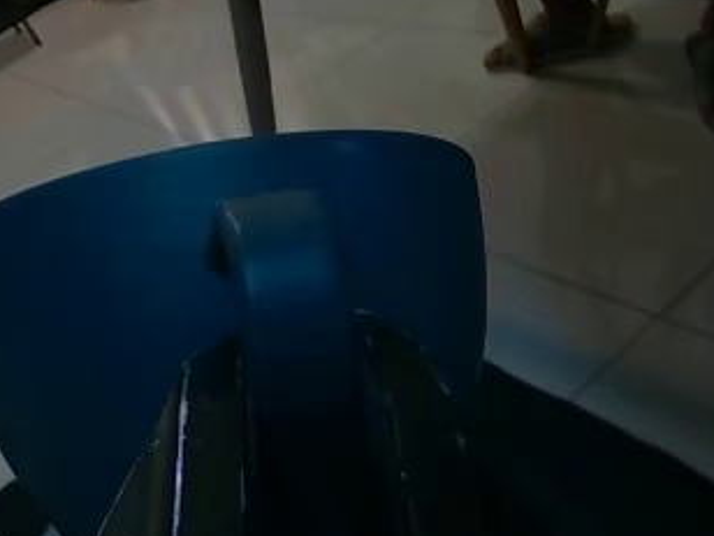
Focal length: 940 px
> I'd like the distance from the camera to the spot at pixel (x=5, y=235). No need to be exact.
12 cm
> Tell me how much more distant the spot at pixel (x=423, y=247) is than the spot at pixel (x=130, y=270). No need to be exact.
2 cm
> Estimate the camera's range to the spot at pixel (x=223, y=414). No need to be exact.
8 cm
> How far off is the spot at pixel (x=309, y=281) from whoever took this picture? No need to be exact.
9 cm
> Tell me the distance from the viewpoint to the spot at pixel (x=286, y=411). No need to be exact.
9 cm
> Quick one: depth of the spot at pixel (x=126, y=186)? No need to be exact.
11 cm
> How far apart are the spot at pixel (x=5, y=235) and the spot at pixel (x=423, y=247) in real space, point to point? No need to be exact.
6 cm
